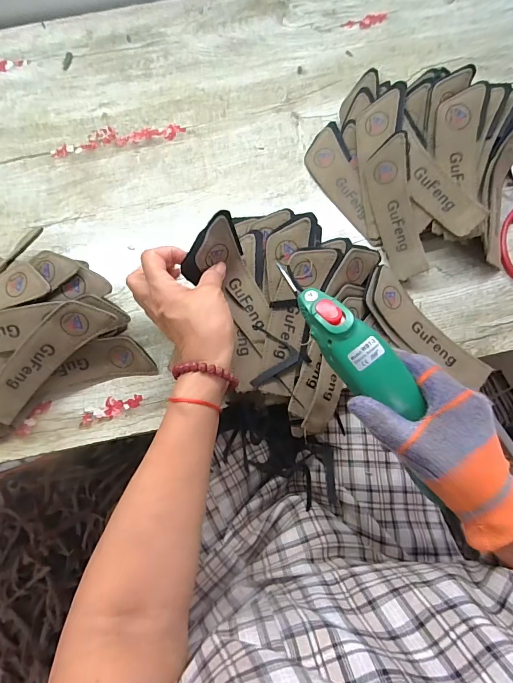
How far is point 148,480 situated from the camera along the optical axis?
0.937 ft

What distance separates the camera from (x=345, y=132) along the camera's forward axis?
0.462 metres

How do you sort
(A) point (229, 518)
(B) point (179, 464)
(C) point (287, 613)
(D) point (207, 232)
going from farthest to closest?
(A) point (229, 518), (D) point (207, 232), (B) point (179, 464), (C) point (287, 613)

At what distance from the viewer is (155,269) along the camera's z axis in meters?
0.332

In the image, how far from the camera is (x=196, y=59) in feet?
1.731

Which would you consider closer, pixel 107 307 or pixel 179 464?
pixel 179 464

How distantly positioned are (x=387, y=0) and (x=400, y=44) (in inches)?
3.42

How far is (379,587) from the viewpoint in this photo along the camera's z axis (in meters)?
0.263

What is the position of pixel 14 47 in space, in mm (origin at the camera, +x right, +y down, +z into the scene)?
(-350, -425, 540)

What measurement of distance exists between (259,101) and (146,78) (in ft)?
0.533

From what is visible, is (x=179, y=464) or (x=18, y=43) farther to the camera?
(x=18, y=43)

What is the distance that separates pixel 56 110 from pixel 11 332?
1.109 feet

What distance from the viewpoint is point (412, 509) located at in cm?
41.0

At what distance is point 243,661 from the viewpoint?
0.188m

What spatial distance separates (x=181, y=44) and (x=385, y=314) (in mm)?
480

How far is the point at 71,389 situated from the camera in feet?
1.335

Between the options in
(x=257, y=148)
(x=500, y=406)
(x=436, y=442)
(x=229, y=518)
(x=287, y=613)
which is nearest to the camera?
(x=287, y=613)

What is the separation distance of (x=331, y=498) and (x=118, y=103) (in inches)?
22.30

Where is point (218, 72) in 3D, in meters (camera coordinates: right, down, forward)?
(-0.053, -0.373, 0.520)

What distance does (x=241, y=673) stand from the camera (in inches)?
7.04

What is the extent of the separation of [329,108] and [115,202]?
0.302 meters

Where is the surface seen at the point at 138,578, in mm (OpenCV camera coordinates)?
(-80, 161, 259)

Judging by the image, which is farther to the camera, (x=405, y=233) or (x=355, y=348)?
(x=405, y=233)
